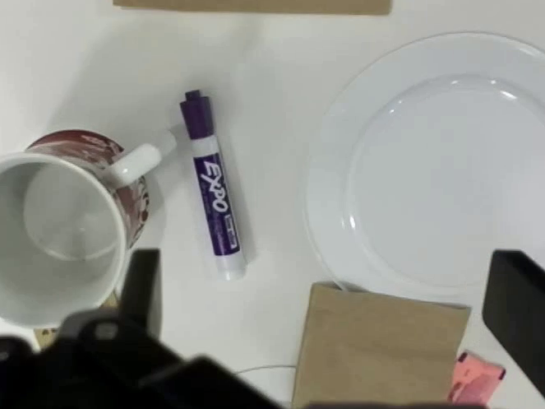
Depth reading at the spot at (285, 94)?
0.377 m.

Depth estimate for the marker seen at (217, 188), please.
0.374 m.

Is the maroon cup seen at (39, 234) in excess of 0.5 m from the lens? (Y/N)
N.

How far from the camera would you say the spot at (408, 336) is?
0.422 m.

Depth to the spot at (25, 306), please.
0.310 m.

